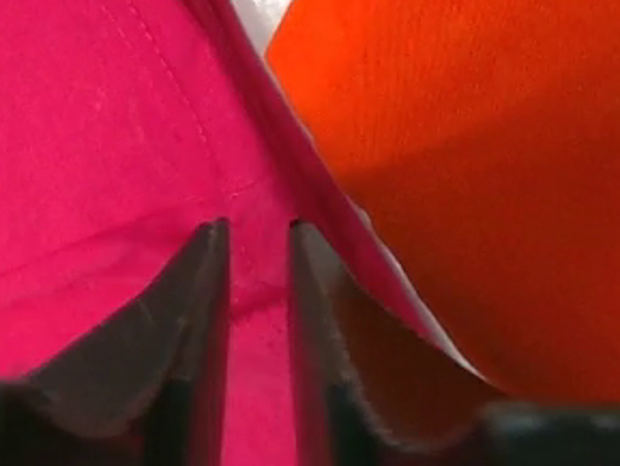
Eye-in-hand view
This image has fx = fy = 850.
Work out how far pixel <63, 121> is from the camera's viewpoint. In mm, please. Around 201 millimeters.
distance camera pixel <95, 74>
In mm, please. Its depth is about 187 millimeters.
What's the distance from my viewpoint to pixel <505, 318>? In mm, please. It's 125 millimeters away.
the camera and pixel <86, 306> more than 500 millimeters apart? nope
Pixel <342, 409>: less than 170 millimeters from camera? yep
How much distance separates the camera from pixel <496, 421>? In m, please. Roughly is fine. It's roughly 0.03 meters from the lens.
